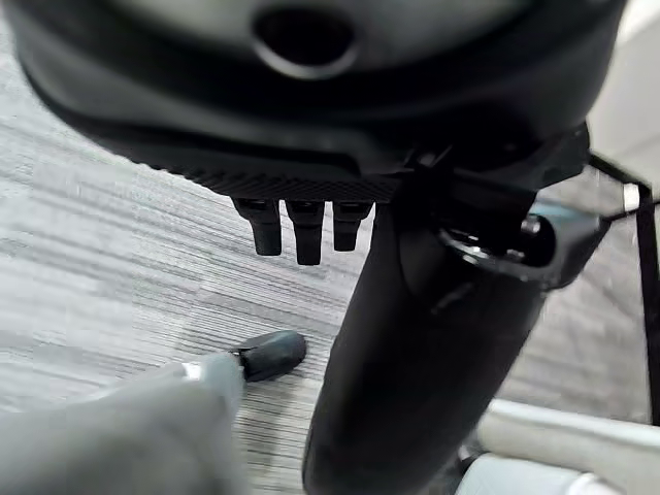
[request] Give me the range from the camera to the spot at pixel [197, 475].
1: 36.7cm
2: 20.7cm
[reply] 2
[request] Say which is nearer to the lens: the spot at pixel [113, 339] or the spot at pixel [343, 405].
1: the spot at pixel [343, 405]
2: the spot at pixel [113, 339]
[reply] 1
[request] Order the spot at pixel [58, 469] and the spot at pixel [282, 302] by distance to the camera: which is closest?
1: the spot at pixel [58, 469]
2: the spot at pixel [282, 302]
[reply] 1
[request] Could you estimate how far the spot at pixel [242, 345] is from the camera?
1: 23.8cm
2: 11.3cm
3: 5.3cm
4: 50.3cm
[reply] 4
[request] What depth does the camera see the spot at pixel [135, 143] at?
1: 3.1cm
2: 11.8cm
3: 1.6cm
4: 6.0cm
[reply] 4
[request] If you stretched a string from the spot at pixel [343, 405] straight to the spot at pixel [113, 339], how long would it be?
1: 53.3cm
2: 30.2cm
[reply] 1
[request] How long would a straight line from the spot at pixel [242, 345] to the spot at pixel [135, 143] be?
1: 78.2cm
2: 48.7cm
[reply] 2
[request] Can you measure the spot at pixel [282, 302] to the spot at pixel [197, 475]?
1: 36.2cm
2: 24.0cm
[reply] 1
